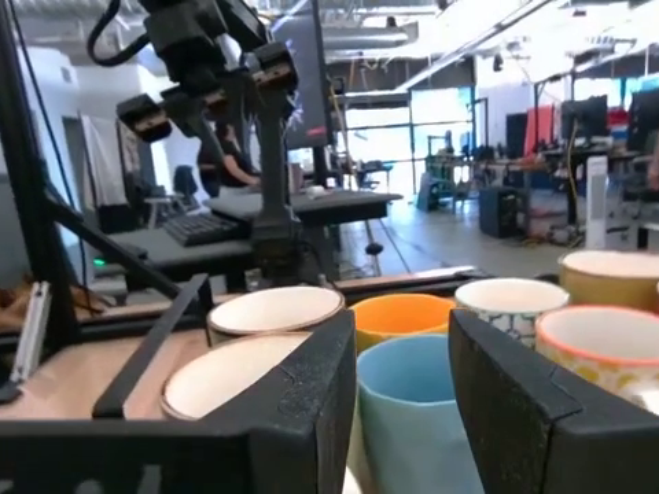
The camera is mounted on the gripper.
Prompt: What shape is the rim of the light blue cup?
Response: Round.

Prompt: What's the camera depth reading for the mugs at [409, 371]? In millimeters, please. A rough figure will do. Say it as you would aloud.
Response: Two hundred ninety-nine millimetres

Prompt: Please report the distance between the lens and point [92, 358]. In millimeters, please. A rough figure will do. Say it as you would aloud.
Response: Six hundred eighty-seven millimetres

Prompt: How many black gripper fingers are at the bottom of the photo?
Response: Two.

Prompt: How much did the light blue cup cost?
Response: Can't tell from the photo.

